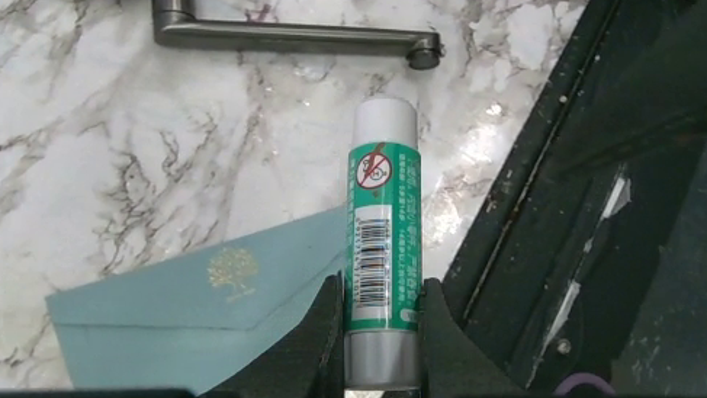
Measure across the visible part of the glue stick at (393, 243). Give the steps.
Real size ≈ 1.8 cm
Endpoints: (347, 243), (420, 244)
Size in pixels = √((420 - 347)² + (244 - 243)²) = 73 px
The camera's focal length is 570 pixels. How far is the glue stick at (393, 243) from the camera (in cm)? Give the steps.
Distance from the camera = focal length × real size / size in pixels = 570 × 1.8 / 73 = 14.1 cm
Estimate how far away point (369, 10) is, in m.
0.42
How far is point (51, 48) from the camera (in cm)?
36.4
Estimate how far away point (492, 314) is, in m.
0.42
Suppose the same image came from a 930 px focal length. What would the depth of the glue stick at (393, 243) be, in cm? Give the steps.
Distance from the camera = focal length × real size / size in pixels = 930 × 1.8 / 73 = 22.9 cm
